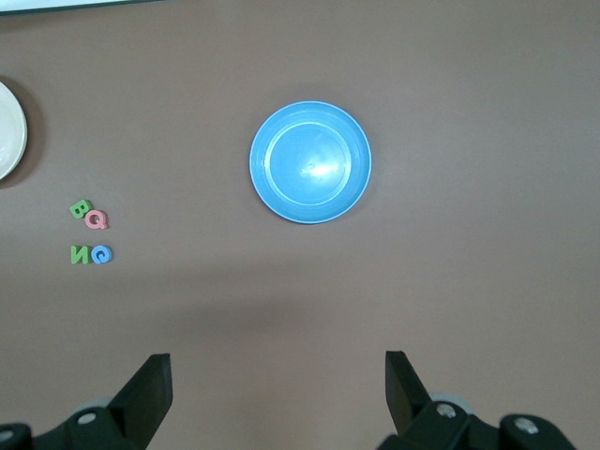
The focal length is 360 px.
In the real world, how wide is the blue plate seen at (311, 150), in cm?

about 19.7 centimetres

